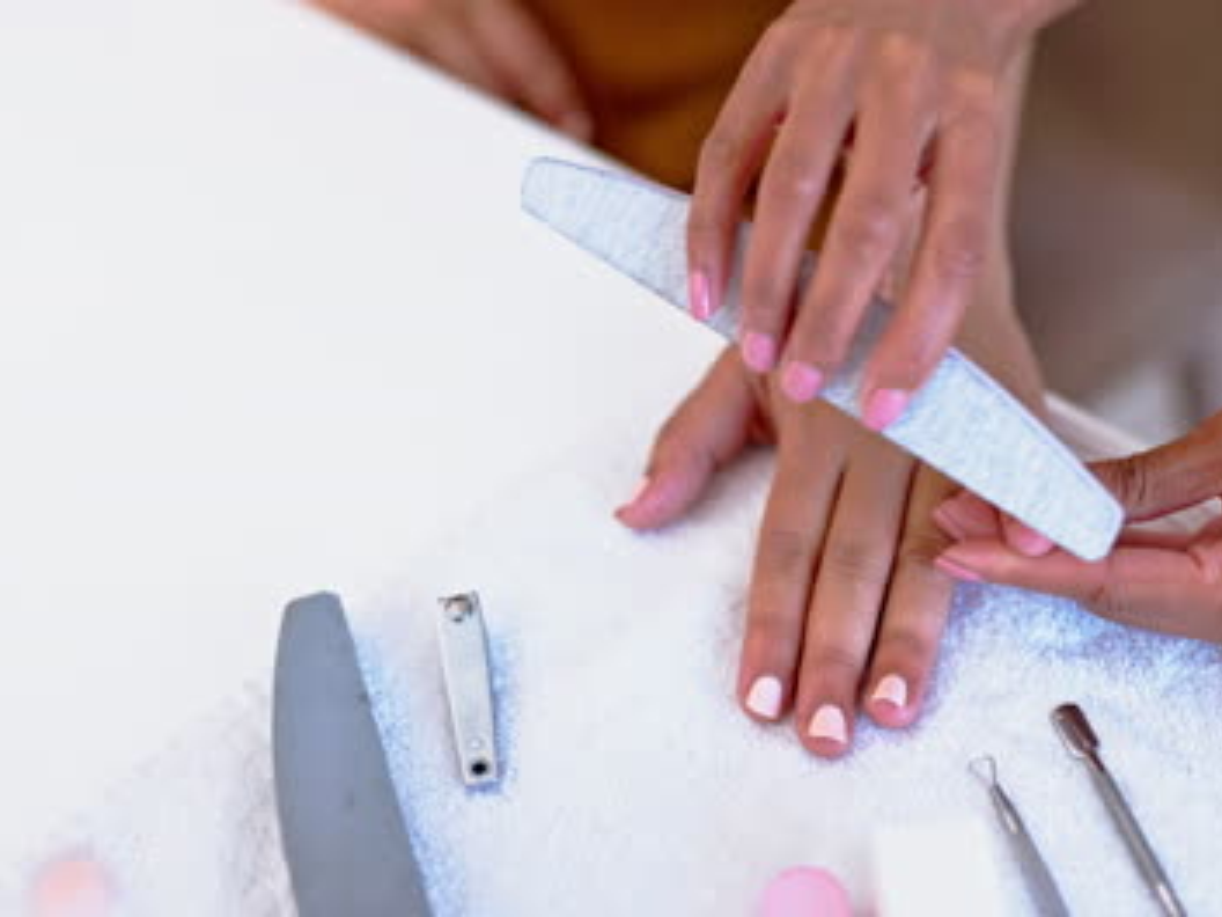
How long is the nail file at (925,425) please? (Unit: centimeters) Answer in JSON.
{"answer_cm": 17.4}
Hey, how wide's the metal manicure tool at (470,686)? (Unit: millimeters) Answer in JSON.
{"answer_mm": 11}
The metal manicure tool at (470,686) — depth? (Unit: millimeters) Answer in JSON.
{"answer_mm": 620}
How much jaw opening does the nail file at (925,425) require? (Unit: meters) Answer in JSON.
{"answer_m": 0.027}
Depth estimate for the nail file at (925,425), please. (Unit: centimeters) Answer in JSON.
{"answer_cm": 58.1}
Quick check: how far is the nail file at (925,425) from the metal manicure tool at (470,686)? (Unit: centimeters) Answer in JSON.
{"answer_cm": 14.4}
